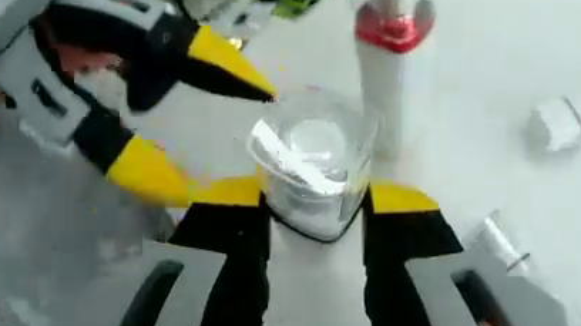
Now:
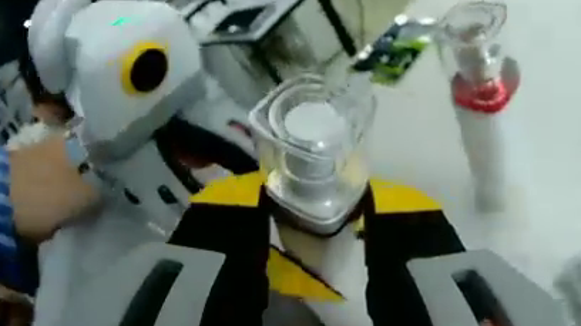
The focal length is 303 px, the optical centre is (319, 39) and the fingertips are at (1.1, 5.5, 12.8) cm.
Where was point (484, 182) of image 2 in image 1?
[383, 128]
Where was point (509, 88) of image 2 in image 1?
[421, 30]
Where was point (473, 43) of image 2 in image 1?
out of view
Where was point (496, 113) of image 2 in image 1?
[403, 54]
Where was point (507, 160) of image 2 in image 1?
[411, 107]
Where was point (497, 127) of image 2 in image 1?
[403, 70]
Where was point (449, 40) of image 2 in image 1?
out of view
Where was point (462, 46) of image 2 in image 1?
out of view
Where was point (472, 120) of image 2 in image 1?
[375, 57]
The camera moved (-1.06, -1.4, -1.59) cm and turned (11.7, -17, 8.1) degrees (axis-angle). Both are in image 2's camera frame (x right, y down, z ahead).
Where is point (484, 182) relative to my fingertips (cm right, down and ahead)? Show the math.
In image 1: (383, 128)
Lens distortion: too large to triangulate
Depth by eye ≈ 18.0 cm
Right of the camera ≈ 12.1 cm
Down from the camera ≈ 10.5 cm
Offset = (right, down, depth) − fingertips = (12.1, 10.5, 18.0) − (1.1, 5.5, 12.8) = (11.0, 5.0, 5.2) cm
Would the fingertips close on that exact spot? no
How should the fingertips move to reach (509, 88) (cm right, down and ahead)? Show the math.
In image 1: (421, 30)
Lens distortion: too large to triangulate
Depth by eye ≈ 14.2 cm
Right of the camera ≈ 10.4 cm
Down from the camera ≈ 2.7 cm
Offset = (right, down, depth) − fingertips = (10.4, 2.7, 14.2) − (1.1, 5.5, 12.8) = (9.3, -2.8, 1.4) cm
Would the fingertips close on that exact spot? no
